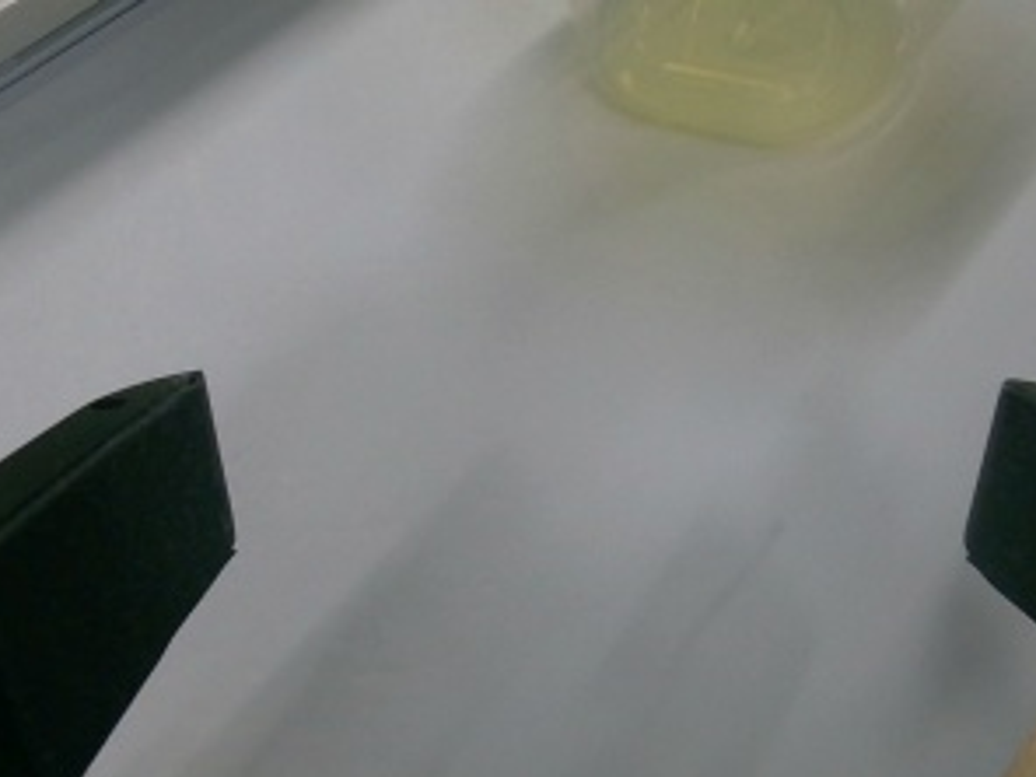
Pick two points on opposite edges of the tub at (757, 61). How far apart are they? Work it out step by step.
Actual size: about 7.3 cm
Edge pixels: (589, 73), (915, 73)
Apparent size = 915 - 589 = 326 px
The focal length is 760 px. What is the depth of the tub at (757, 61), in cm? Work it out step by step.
Distance from the camera = focal length * actual size / apparent size = 760 * 7.3 / 326 = 17.0 cm
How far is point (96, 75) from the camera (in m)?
0.185
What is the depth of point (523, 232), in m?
0.155
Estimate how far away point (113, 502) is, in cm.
7.0
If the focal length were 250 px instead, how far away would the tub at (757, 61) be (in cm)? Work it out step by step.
Distance from the camera = focal length * actual size / apparent size = 250 * 7.3 / 326 = 5.6 cm
